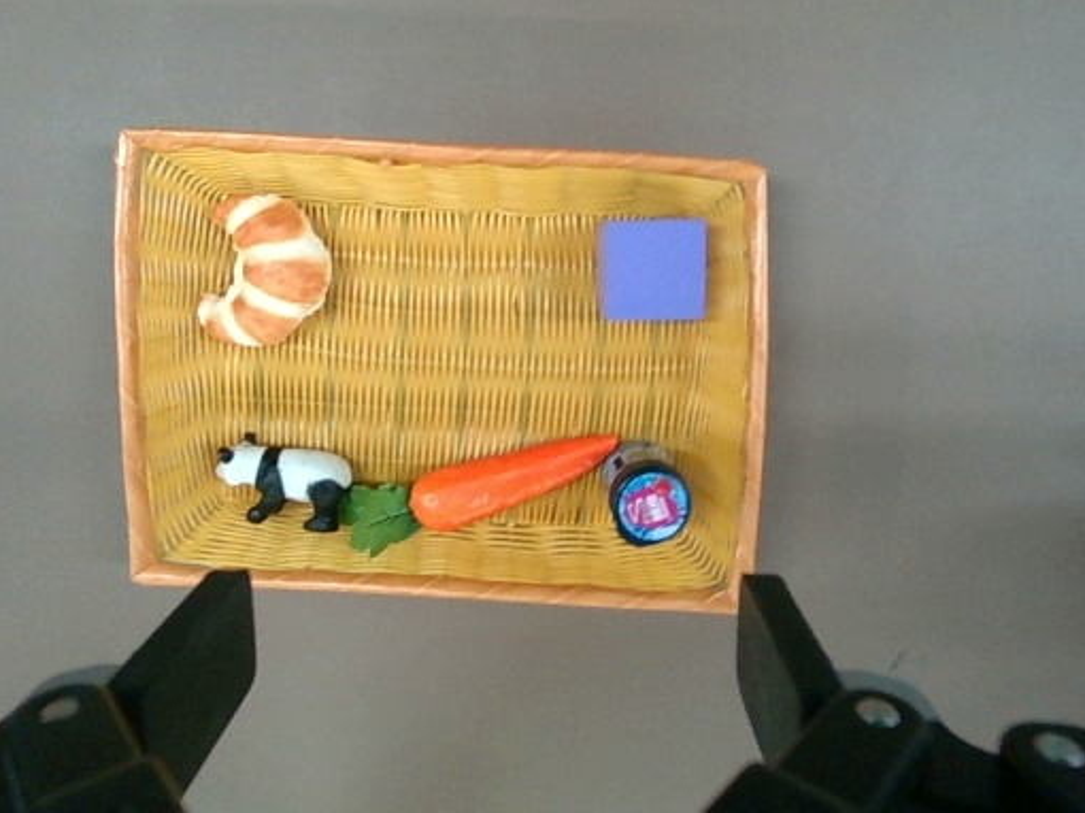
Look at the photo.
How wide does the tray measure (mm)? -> 277 mm or so.
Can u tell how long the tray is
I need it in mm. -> Probably 398 mm.
